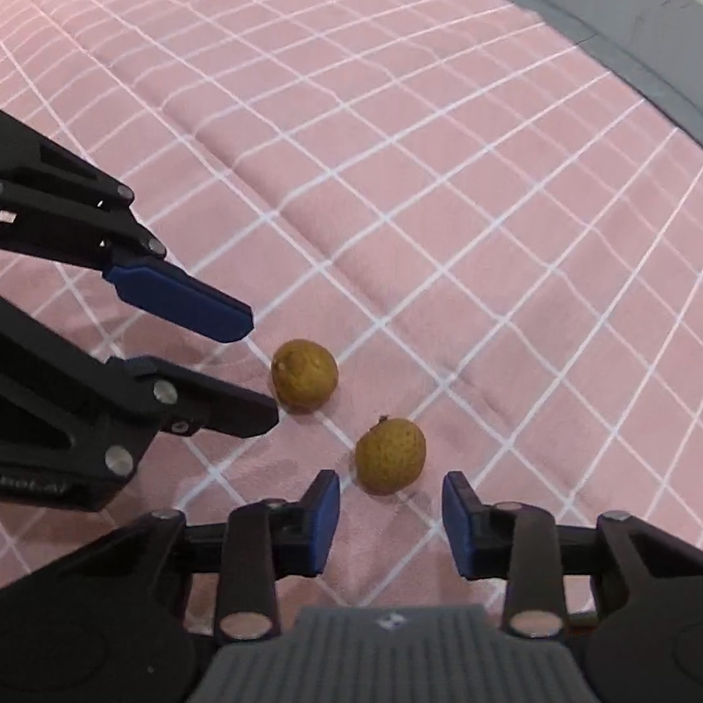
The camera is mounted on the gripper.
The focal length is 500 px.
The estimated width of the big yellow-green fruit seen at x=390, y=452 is 2.6cm.
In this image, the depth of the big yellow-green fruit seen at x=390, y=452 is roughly 17.8cm.
